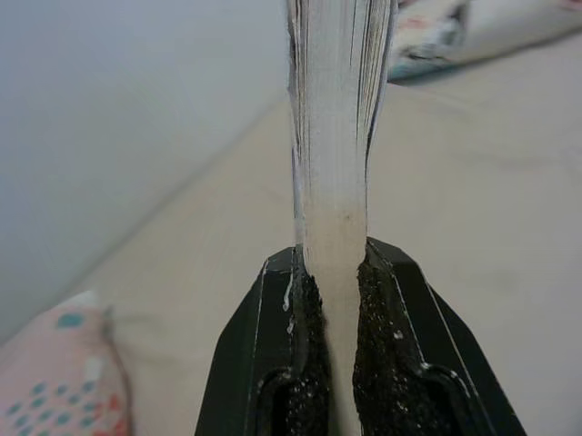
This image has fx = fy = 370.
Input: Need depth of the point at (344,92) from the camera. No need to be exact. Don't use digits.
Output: Nine centimetres.
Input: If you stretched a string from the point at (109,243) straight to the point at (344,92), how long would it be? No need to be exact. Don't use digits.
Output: Ninety-three centimetres.
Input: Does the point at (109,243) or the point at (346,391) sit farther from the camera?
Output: The point at (109,243).
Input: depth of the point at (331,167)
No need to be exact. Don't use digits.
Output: Eight centimetres.
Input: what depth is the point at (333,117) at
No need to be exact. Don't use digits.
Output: Nine centimetres.
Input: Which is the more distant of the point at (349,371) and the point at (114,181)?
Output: The point at (114,181).
